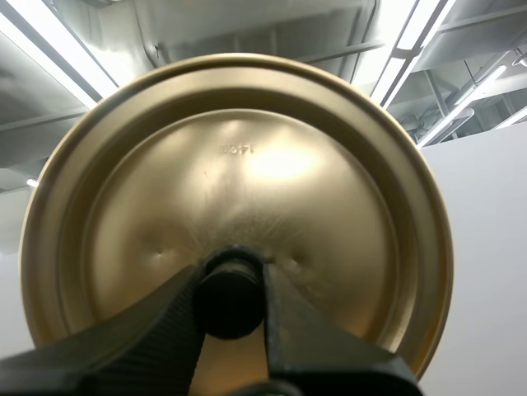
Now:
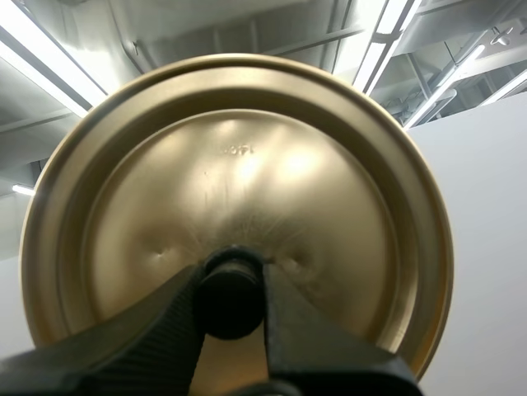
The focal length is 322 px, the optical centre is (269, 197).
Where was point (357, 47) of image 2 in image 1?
[376, 61]
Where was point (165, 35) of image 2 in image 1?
[187, 40]
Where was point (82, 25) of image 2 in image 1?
[107, 27]
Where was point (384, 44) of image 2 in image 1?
[403, 60]
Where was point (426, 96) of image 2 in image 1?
[443, 114]
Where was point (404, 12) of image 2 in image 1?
[426, 29]
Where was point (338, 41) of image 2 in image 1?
[357, 54]
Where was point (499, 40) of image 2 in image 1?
[521, 62]
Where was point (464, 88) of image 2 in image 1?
[482, 108]
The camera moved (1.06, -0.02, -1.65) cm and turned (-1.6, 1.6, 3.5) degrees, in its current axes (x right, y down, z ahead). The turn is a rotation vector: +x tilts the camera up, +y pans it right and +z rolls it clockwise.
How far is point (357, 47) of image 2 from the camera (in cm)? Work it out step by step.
In image 1: (376, 61)
Lens distortion: small
Without the rotation = (376, 61) rotated by (1.6, -1.6, -3.5) degrees = (359, 45)
Parallax in x = 359 − 357 = 2 px, too small to triangulate
Depth ≈ 244.3 cm
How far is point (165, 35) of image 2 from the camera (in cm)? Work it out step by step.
In image 1: (187, 40)
Lens distortion: small
Without the rotation = (187, 40) rotated by (1.6, -1.6, -3.5) degrees = (166, 33)
Parallax in y = 33 − 35 = -2 px, too small to triangulate
Depth ≈ 185.5 cm
